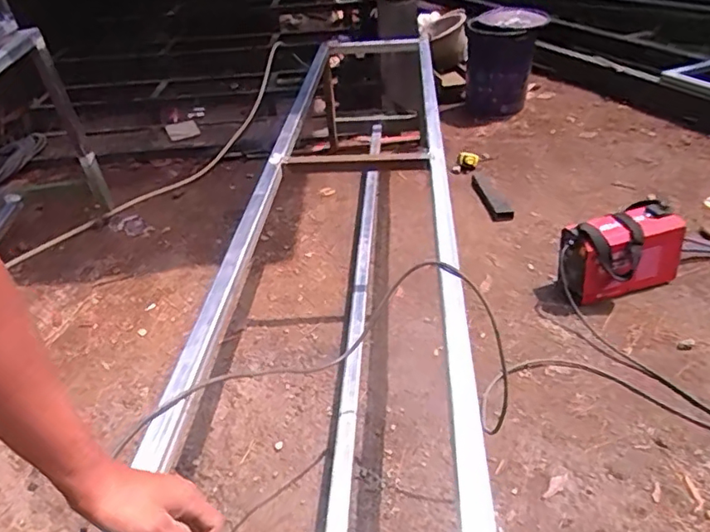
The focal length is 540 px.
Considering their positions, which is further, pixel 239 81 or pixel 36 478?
pixel 239 81

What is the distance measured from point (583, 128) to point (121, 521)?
2.27m

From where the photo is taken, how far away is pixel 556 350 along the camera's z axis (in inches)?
48.05

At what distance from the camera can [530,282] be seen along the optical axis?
4.691ft

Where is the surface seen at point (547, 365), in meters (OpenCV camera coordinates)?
(0.415, 0.216, 1.173)

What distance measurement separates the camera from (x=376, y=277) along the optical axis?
1.49 metres

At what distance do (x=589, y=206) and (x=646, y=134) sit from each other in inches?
25.67

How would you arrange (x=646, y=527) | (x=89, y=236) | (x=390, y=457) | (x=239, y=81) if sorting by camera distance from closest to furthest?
(x=646, y=527) → (x=390, y=457) → (x=89, y=236) → (x=239, y=81)

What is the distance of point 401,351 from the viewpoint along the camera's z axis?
1249 mm

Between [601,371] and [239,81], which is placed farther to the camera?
[239,81]

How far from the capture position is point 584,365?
116.8 cm

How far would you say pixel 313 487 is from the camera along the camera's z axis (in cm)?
100.6

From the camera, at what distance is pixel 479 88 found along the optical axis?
246.4 centimetres

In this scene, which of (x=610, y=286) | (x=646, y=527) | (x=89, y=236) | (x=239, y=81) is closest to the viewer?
(x=646, y=527)

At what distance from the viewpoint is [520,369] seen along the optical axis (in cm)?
116.8

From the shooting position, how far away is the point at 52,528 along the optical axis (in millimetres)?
1004

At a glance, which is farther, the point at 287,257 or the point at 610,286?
the point at 287,257

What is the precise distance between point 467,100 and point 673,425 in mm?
1905

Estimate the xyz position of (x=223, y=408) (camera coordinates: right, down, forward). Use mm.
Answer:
(-285, 310, 1176)

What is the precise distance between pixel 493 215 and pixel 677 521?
40.30 inches

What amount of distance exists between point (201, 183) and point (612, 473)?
1.89 m

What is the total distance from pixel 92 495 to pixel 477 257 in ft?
4.12

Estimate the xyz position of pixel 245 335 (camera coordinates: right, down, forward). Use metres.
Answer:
(-0.272, 0.172, 1.350)
